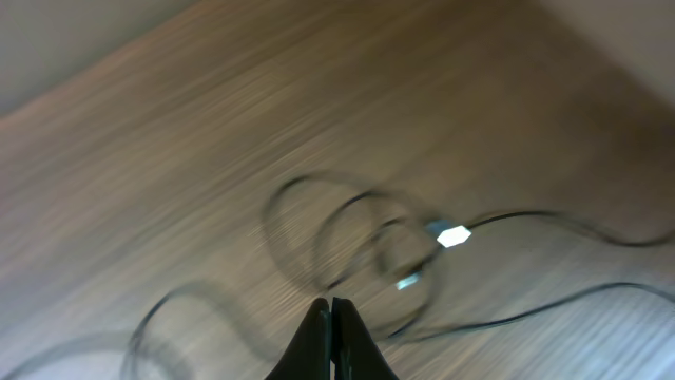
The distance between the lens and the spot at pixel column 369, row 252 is 33.9 centimeters.
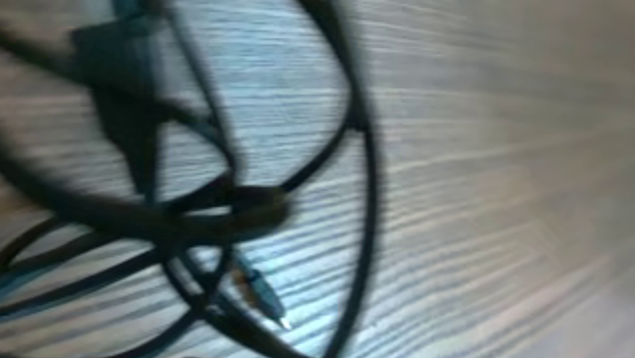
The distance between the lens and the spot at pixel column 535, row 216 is 38.9 centimeters.
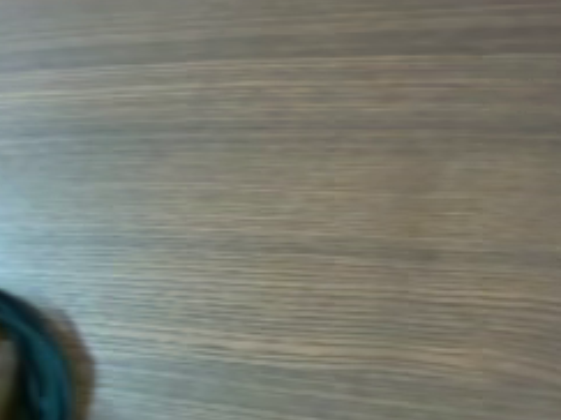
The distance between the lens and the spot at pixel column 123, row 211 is 36.4 centimeters.
